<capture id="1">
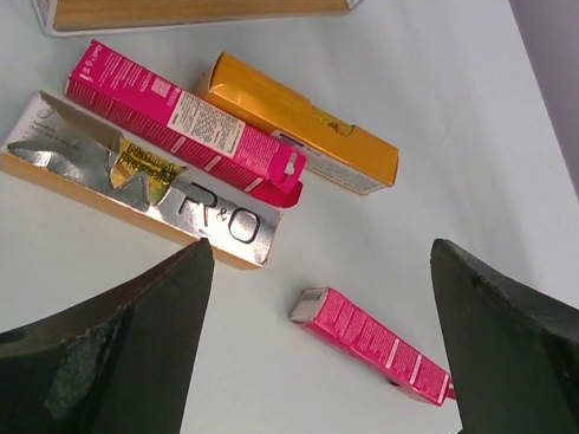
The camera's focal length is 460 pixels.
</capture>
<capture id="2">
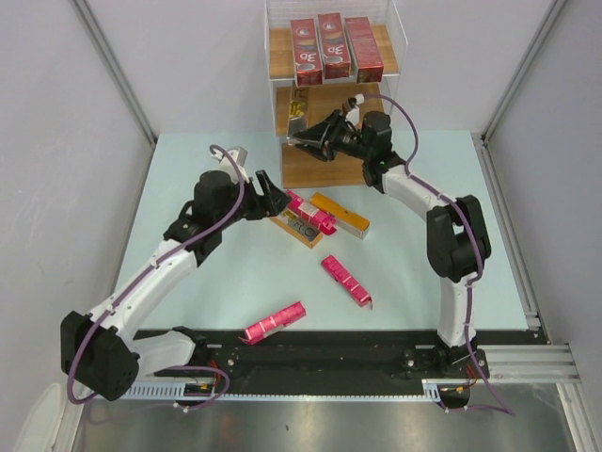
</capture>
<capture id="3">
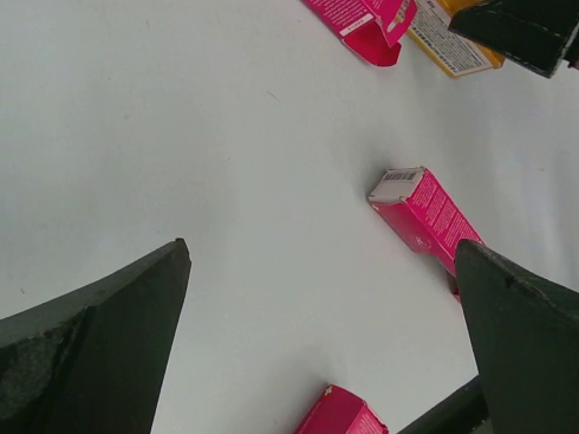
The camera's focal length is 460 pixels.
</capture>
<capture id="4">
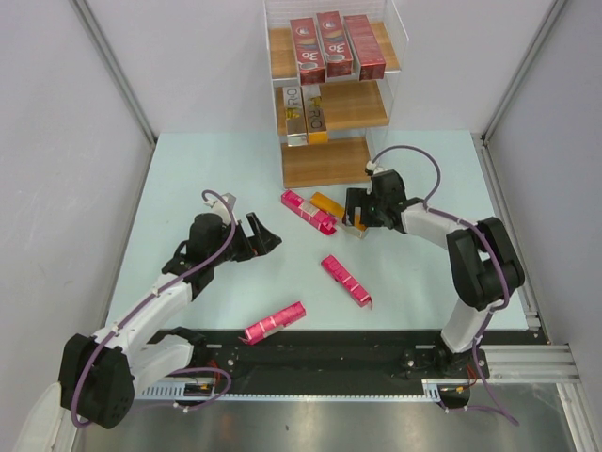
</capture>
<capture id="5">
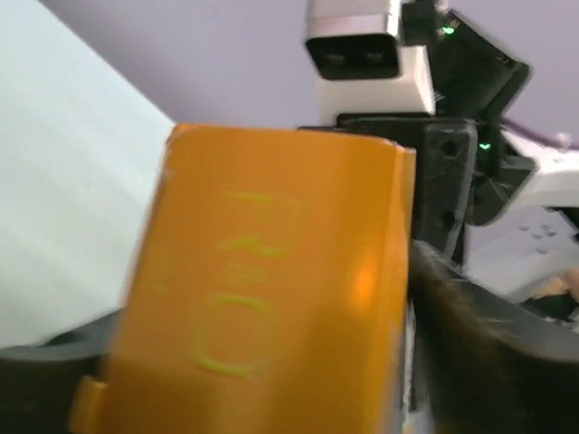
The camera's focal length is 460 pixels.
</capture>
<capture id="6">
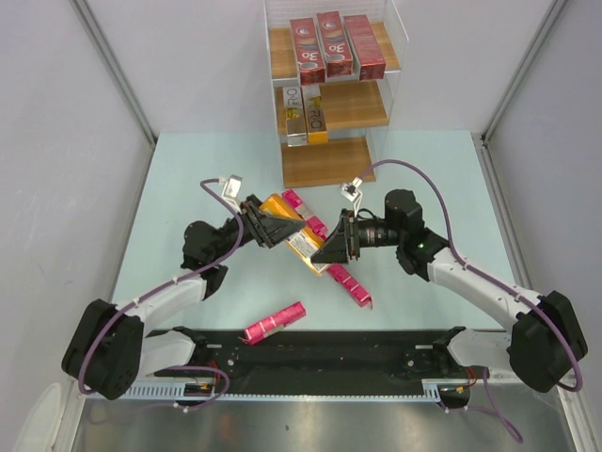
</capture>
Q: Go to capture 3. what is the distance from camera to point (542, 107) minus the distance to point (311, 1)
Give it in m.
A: My estimate is 0.179m.
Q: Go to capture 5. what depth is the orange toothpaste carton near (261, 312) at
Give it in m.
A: I'd estimate 0.077m.
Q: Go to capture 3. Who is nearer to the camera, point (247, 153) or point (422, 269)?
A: It's point (247, 153).
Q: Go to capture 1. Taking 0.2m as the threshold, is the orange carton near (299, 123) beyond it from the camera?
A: Yes
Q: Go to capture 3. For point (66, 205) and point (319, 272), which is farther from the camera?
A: Farther: point (319, 272)
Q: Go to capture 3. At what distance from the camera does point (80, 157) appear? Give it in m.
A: Roughly 0.224m from the viewpoint.
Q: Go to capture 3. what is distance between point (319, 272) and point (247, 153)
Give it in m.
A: It comes to 0.092m.
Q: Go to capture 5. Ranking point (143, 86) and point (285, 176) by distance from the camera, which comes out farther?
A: Probably point (143, 86).
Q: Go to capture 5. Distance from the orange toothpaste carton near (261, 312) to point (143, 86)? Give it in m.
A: Somewhere around 0.814m.
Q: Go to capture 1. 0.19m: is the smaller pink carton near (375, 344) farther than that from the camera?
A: Yes
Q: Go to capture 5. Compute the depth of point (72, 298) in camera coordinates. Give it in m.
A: 0.422m or so.
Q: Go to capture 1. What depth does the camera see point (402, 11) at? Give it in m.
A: I'd say 0.544m.
